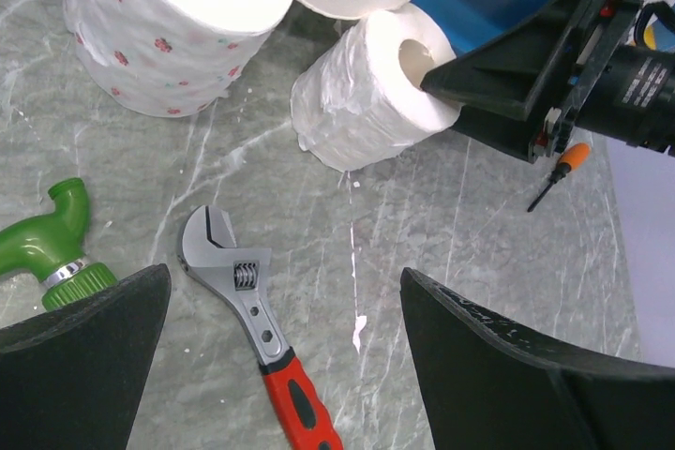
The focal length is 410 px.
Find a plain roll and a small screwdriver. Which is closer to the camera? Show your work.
Plain roll: pixel (363, 112), depth ≈ 28.8 cm
Small screwdriver: pixel (575, 155), depth ≈ 59.8 cm
Compare the depths: 28.8 < 59.8
Answer: plain roll
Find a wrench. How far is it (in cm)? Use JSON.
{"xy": [227, 267], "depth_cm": 28.5}
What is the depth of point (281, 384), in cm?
29.3
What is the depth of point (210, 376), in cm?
28.1
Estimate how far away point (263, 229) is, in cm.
32.3
